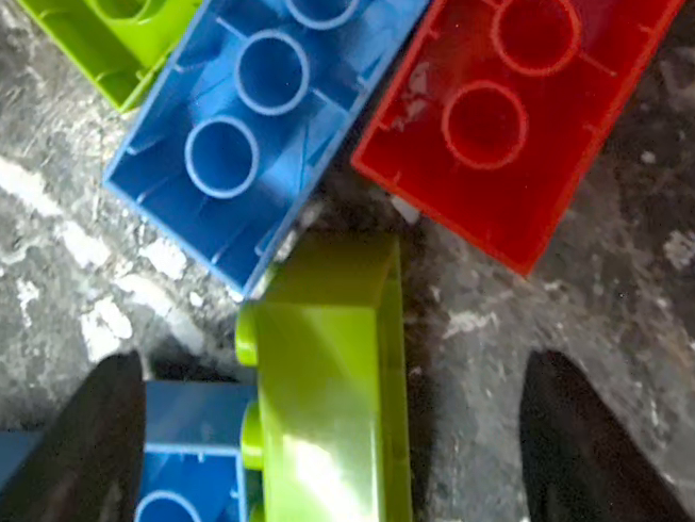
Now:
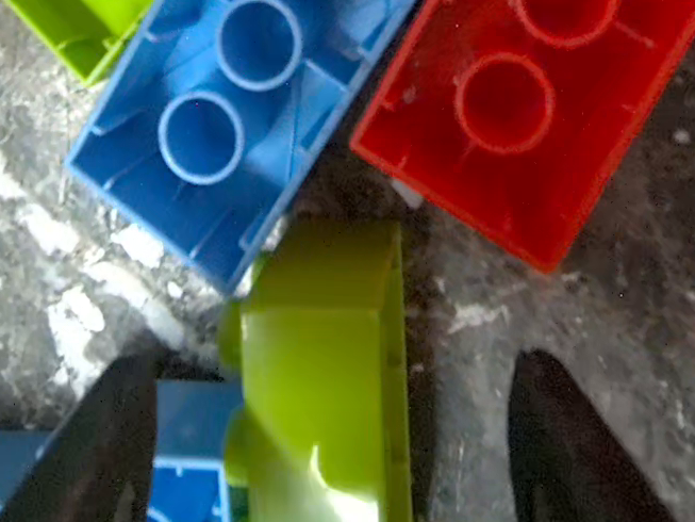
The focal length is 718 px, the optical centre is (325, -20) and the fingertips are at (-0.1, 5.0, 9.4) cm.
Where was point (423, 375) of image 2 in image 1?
[421, 378]
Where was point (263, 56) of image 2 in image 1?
[276, 86]
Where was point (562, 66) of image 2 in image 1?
[534, 93]
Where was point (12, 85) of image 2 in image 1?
[52, 113]
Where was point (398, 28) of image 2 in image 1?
[392, 60]
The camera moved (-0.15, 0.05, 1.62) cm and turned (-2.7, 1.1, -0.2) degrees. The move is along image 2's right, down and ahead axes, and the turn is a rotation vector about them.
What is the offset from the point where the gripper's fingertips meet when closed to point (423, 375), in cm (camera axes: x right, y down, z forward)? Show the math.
In image 1: (421, 378)
Lens distortion: small
Corrected for the turn = (421, 378) rotated by (2.7, -1.1, 0.2) degrees = (404, 334)
Disparity in y = 334 − 375 = -41 px
Pixels from centre = 334 − (-20) = 354 px
Depth = (focal length × move down − pixels from centre × move ahead) ÷ disparity = (718 × 0.05 − 354 × 1.62) ÷ (-41) = (35.9 − 573.48) ÷ (-41) = -537.58 ÷ (-41) = 13.1 cm
Right of the camera ≈ 1.8 cm
Down from the camera ≈ 6.7 cm
Offset = (right, down, depth) − fingertips = (1.8, 6.7, 13.1) − (-0.1, 5.0, 9.4) = (1.9, 1.7, 3.7) cm
Is that point where the fingertips would close? no
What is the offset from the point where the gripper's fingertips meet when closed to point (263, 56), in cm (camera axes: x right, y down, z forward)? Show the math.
In image 1: (276, 86)
Lens distortion: small
Corrected for the turn = (276, 86) rotated by (2.7, -1.1, 0.2) degrees = (262, 52)
Disparity in y = 52 − 56 = -4 px, too small to triangulate
Depth by eye ≈ 10.8 cm
Right of the camera = (x − centre x) × depth ÷ focal length = (263 − 325) × 10.8 ÷ 718 = -0.9 cm
Down from the camera = (y − centre y) × depth ÷ focal length = (56 − (-20)) × 10.8 ÷ 718 = 1.1 cm
Offset = (right, down, depth) − fingertips = (-0.9, 1.1, 10.8) − (-0.1, 5.0, 9.4) = (-0.8, -3.9, 1.4) cm
Is that point where the fingertips would close? no
